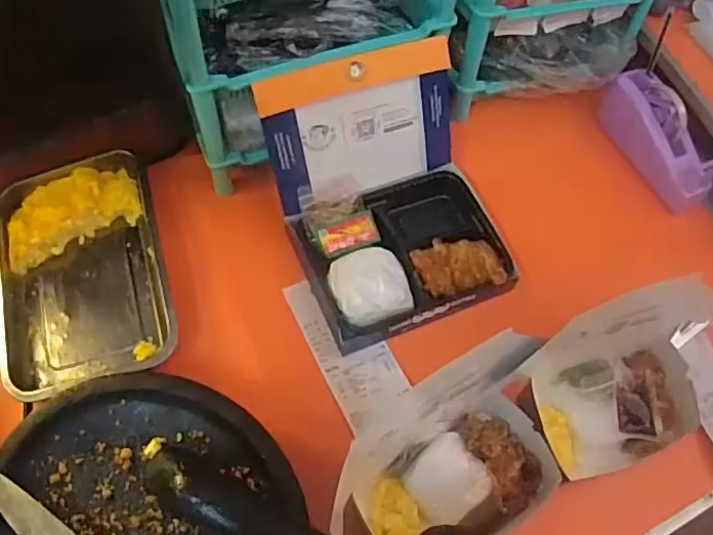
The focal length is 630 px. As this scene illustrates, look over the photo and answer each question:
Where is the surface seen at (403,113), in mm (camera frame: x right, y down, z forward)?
(54, -176, 706)

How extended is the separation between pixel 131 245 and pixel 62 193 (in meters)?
0.121

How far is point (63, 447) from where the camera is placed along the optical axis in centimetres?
58.5

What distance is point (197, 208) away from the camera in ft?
2.611

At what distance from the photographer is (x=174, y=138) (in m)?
0.817

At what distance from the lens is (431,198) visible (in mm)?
776

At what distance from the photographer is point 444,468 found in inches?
23.23

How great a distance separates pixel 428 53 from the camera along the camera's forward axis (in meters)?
0.677

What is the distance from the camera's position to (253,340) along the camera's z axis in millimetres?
693

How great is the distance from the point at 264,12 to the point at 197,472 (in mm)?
477

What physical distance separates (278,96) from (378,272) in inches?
8.72

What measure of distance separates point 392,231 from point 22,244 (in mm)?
456

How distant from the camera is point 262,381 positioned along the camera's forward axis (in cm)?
65.7

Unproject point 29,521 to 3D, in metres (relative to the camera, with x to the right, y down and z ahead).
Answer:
(-0.322, 0.241, 0.522)

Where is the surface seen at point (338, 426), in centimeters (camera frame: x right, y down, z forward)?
(-1.8, 16.3, 63.7)

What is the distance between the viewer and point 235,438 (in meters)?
0.592
